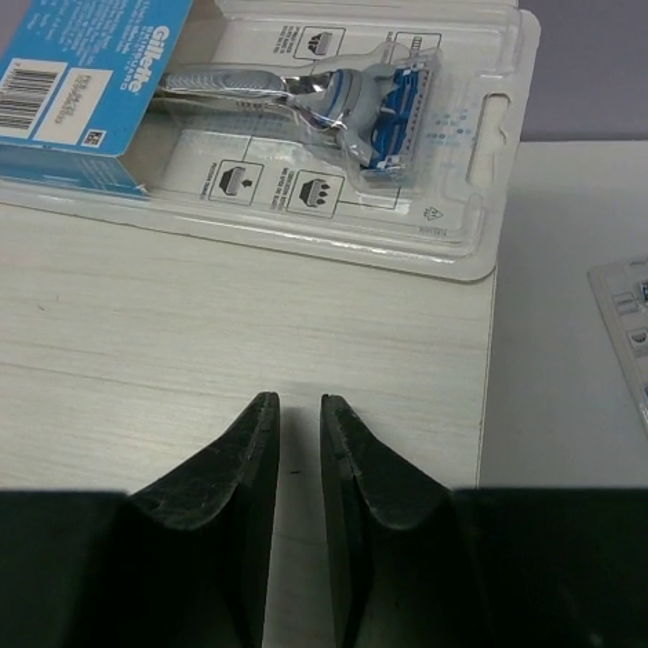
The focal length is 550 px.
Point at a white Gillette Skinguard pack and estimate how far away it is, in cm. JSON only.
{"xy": [348, 131], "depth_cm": 16.6}
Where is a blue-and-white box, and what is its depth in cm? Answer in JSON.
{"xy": [57, 116], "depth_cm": 17.9}
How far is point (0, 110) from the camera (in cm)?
18.6
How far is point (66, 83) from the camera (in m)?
0.184
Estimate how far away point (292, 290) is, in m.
0.166
